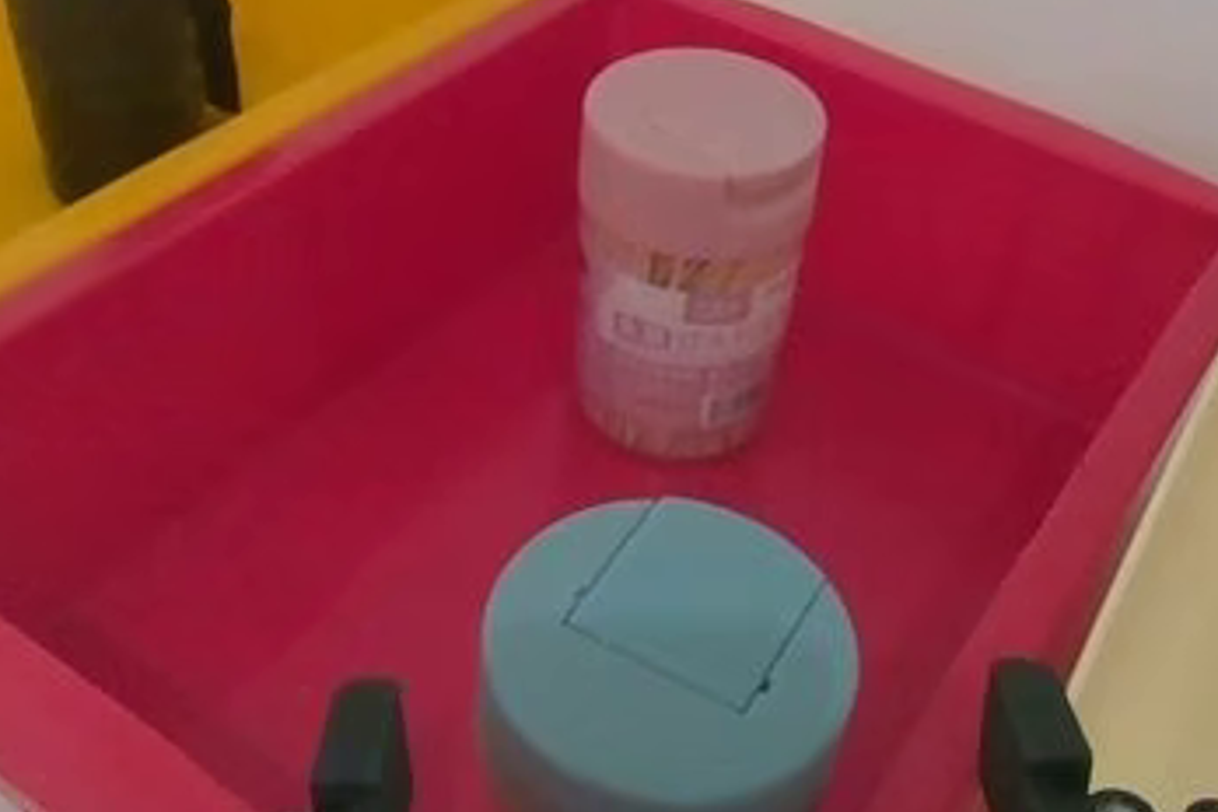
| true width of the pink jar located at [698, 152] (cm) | 4.4 |
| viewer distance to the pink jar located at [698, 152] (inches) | 10.5 |
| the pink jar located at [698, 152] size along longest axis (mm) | 88 |
